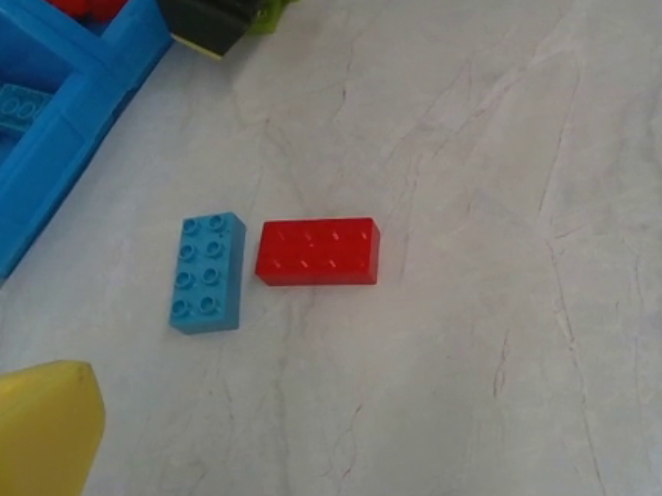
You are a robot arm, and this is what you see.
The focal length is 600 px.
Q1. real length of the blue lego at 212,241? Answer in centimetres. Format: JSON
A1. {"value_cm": 6.4}

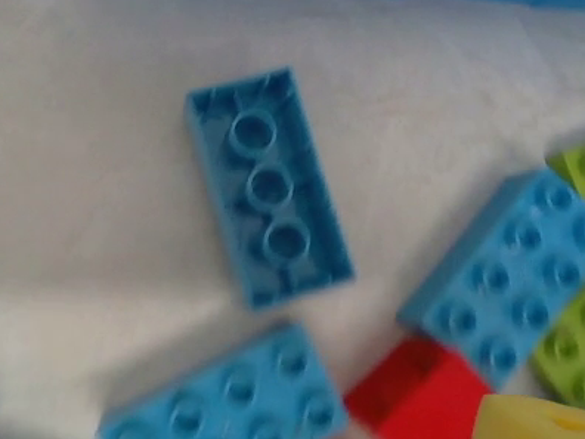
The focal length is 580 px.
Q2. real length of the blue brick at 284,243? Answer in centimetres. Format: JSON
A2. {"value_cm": 6.2}

